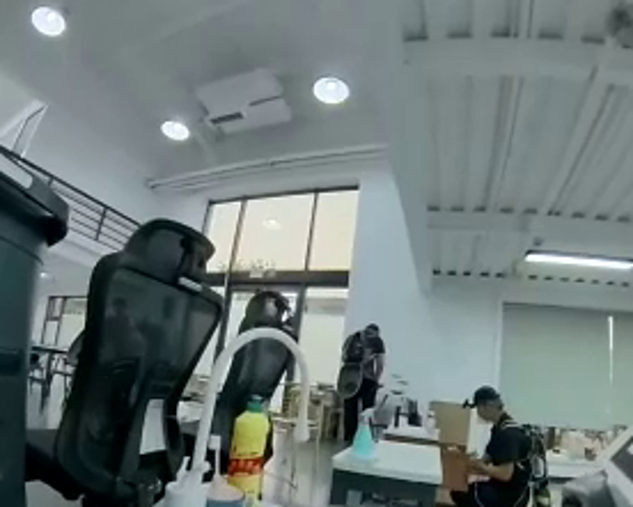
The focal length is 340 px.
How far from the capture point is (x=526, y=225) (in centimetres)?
315.1

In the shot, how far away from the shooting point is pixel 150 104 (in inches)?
199.09

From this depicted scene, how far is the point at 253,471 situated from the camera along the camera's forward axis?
480 millimetres

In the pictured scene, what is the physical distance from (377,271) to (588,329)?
3.236m

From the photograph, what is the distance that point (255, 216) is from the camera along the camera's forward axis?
6.240 meters

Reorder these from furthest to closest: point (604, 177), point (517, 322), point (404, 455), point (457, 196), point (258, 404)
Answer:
point (517, 322)
point (457, 196)
point (604, 177)
point (404, 455)
point (258, 404)

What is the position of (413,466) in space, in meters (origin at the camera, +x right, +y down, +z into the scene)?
(0.359, 0.756, 1.052)

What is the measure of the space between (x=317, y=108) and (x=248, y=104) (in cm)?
95.9

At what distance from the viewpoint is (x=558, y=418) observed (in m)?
3.793

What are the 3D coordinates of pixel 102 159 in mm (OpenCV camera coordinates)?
(-3383, -1646, 5197)

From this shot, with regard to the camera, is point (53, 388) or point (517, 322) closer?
point (53, 388)

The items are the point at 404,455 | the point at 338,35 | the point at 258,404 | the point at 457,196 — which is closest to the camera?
the point at 258,404

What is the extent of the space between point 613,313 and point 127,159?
8.071 m

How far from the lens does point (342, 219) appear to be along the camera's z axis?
5690 millimetres

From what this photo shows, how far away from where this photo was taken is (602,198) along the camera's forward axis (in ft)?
8.645

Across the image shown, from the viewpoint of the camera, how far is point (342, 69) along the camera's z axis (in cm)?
426.5

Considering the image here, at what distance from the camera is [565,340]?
4168mm

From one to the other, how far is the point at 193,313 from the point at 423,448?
1272 millimetres

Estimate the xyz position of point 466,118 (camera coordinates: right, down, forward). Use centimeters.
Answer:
(99.4, -95.3, 227.1)

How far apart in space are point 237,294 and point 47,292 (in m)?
2.926

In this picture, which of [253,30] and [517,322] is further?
[517,322]

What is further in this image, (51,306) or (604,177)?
(51,306)

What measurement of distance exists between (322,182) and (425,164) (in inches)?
136.51
